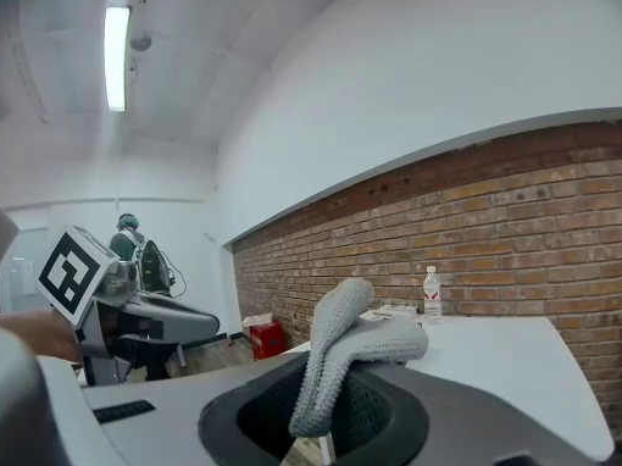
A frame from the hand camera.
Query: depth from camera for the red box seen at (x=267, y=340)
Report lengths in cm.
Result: 149.2 centimetres
